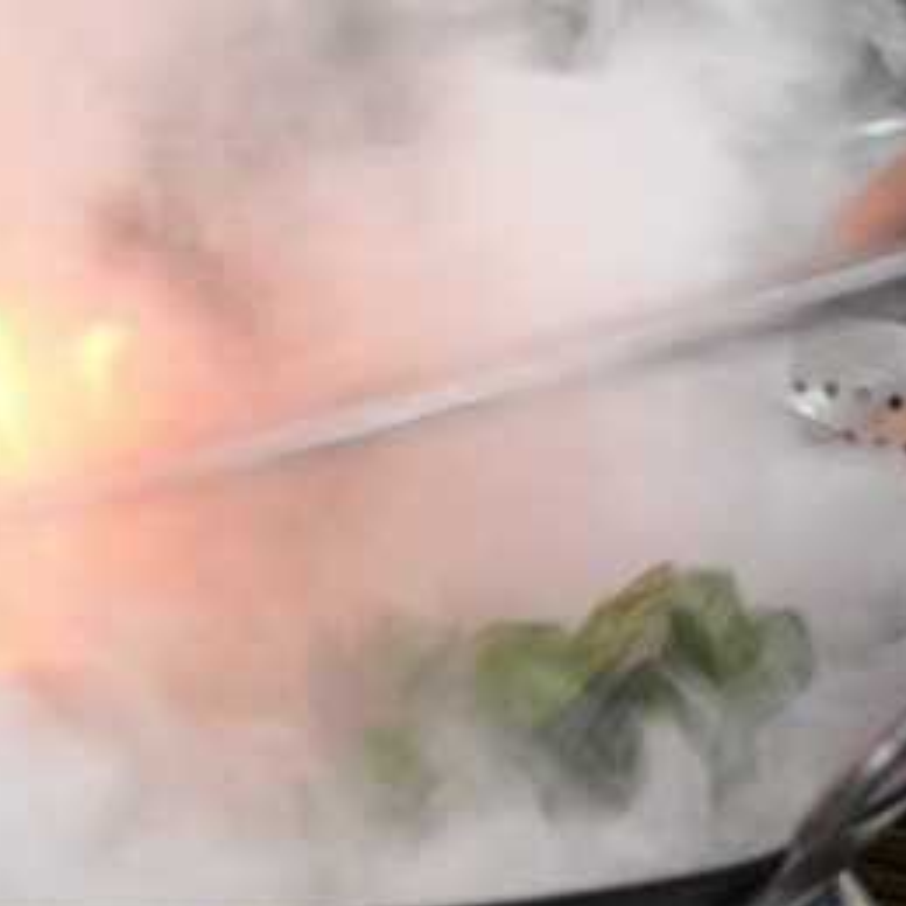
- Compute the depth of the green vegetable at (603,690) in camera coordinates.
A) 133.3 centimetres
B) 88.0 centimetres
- B
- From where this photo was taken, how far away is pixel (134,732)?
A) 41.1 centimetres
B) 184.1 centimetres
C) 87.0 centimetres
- C
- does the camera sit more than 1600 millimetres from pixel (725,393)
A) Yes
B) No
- B
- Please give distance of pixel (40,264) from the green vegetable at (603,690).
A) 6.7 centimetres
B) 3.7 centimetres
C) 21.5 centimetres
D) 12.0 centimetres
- C
